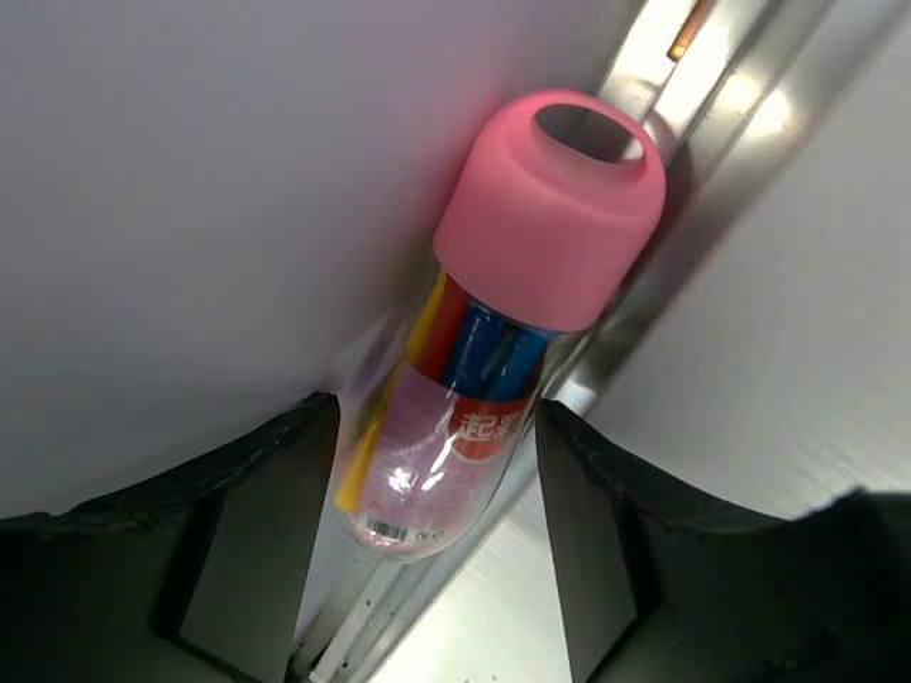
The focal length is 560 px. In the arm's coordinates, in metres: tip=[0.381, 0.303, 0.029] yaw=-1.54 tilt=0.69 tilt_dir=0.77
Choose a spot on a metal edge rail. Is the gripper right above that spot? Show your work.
Metal edge rail: pixel (683, 171)
Where the gripper would land: (432, 409)
Offset right in the picture ≈ 0.051 m
Offset up in the picture ≈ 0.061 m
Picture right, in the arm's axes = (cos(yaw), sin(yaw)) = (cos(-1.54), sin(-1.54)) = (0.031, -1.000)
Picture up, in the arm's axes = (-sin(yaw), cos(yaw)) = (1.000, 0.031)
Move = offset right * picture right + offset up * picture up = 0.051 * (0.031, -1.000) + 0.061 * (1.000, 0.031) = (0.063, -0.049) m
Target = tip + move = (0.381, 0.303) + (0.063, -0.049) = (0.444, 0.254) m
Length of the move = sqrt(0.063^2 + (-0.049)^2) = 0.080 m
Lined up (within 0.02 m)? 0.080 >= 0.02, so no
